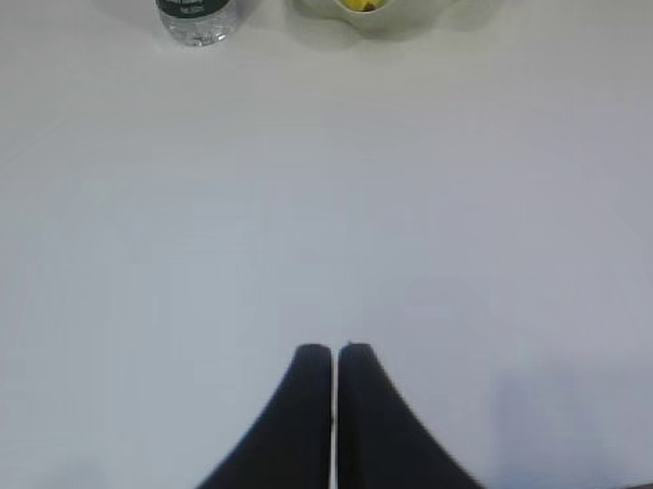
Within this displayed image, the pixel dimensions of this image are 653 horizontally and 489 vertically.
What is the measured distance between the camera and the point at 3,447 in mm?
333

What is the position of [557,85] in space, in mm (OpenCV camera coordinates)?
(167, -115, 468)

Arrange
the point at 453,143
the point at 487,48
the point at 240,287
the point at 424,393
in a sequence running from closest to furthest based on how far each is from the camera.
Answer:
the point at 424,393, the point at 240,287, the point at 453,143, the point at 487,48

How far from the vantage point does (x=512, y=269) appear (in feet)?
1.25

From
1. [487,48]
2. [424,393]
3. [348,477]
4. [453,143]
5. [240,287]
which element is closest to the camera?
[348,477]

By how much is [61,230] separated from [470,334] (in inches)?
10.14

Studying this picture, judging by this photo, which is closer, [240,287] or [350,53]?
[240,287]

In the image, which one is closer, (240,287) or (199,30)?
(240,287)

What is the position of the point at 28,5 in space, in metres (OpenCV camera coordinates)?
(-0.252, -0.202, 0.545)

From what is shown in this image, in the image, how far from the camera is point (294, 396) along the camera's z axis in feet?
0.32

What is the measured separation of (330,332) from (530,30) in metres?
0.30

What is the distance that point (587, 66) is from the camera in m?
0.48

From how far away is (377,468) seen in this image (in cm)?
8.0

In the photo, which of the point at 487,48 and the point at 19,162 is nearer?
the point at 19,162

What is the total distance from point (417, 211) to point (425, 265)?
0.132 ft

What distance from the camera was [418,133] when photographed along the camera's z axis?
445mm

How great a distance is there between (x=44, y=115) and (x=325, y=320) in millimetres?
266

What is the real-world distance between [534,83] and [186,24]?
0.27 metres

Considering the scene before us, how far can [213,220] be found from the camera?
0.41 metres

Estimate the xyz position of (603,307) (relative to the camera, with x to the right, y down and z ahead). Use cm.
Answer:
(15.4, 3.5, 36.5)

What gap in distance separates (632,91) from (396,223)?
0.676 feet

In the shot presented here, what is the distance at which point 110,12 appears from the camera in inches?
21.10

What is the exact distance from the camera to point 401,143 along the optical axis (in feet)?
1.45
